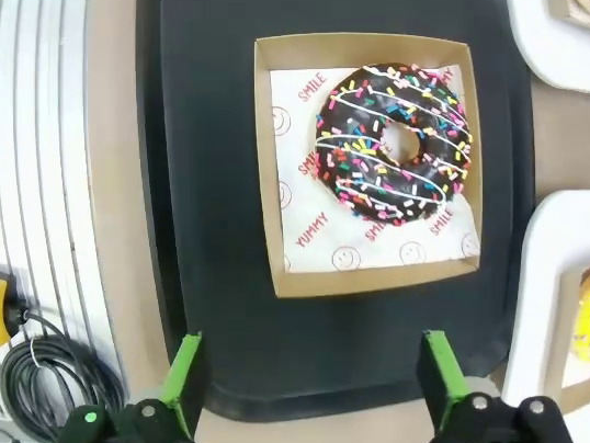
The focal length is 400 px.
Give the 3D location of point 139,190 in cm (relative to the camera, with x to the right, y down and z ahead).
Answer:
(-9.7, -2.0, 23.8)

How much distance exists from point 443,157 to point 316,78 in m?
0.086

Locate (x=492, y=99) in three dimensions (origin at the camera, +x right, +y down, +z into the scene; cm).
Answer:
(12.5, -7.7, 22.4)

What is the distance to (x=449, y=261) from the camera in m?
0.238

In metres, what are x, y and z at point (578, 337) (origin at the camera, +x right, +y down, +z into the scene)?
(0.223, 0.090, 0.249)

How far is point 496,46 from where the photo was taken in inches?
8.60

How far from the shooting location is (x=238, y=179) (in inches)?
9.26

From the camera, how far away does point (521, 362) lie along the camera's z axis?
25.4cm

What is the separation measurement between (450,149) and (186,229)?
0.162 meters

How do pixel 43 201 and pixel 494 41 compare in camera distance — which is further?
pixel 43 201

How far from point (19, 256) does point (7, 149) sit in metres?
0.113

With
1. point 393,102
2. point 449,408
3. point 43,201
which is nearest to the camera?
point 449,408

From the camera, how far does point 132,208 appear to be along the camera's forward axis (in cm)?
23.9

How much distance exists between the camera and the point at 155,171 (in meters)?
0.228

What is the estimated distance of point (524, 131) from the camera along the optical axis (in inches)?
8.90

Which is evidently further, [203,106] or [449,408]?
[203,106]

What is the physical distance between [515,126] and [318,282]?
16.1 cm

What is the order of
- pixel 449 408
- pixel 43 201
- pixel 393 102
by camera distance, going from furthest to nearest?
1. pixel 43 201
2. pixel 393 102
3. pixel 449 408

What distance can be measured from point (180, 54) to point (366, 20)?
115 mm

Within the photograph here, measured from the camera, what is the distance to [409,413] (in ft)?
0.834

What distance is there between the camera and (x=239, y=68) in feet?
0.739

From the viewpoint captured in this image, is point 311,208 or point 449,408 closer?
point 449,408

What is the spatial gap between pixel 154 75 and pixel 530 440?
248mm
